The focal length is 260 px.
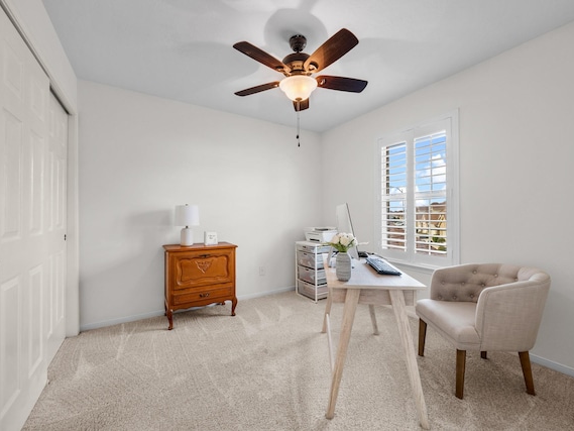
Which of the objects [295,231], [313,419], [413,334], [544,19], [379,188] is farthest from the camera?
[295,231]

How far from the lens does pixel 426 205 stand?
9.83 ft

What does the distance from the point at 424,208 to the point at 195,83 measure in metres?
2.94

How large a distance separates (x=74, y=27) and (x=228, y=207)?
229 centimetres

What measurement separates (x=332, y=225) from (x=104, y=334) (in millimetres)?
3338

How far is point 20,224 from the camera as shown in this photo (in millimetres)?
1513

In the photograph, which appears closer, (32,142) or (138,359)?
(32,142)

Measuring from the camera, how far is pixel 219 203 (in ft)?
11.8

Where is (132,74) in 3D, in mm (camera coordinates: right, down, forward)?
(-1581, -1449, 2660)

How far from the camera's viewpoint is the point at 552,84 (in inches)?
81.7

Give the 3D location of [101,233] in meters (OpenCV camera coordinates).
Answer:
(-2.04, 0.20, 2.85)

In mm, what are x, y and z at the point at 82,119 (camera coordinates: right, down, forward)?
(-2181, -1022, 2765)

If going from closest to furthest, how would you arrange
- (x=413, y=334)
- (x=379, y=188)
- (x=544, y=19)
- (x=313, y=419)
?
1. (x=313, y=419)
2. (x=544, y=19)
3. (x=413, y=334)
4. (x=379, y=188)

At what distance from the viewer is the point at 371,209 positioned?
366 centimetres

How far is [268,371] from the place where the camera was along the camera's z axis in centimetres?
202

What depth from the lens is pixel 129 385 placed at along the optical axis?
1.88 metres

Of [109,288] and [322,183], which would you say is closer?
[109,288]

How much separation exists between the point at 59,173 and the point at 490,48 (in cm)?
399

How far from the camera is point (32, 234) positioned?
5.54ft

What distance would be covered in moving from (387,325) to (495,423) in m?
1.33

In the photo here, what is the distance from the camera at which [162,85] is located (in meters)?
2.89

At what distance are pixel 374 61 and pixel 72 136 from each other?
3082 millimetres

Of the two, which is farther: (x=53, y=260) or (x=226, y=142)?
(x=226, y=142)
